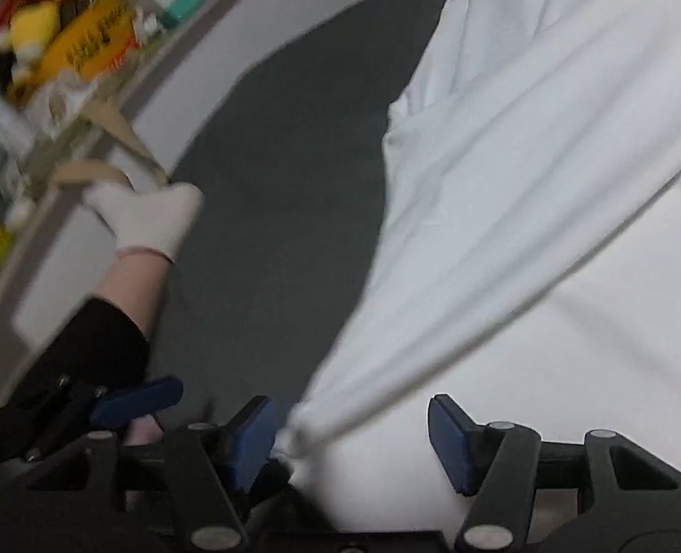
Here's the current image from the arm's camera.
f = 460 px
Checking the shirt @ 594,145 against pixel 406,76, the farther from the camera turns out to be pixel 406,76.
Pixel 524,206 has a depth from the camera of 17.6 centimetres.
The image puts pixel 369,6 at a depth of 49.7 centimetres.
